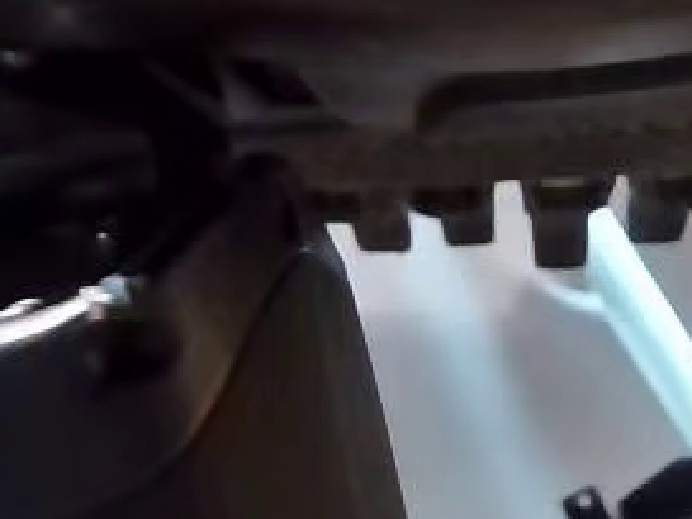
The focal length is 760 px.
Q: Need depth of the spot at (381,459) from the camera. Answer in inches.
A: 2.8 inches
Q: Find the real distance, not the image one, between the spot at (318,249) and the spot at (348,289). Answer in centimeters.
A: 0.7 centimeters
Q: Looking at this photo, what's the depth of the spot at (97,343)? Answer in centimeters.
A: 4.7 centimeters
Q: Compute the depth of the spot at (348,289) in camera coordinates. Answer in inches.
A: 2.7 inches
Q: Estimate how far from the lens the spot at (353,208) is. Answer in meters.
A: 0.085 meters
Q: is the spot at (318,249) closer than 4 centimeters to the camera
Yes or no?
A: no
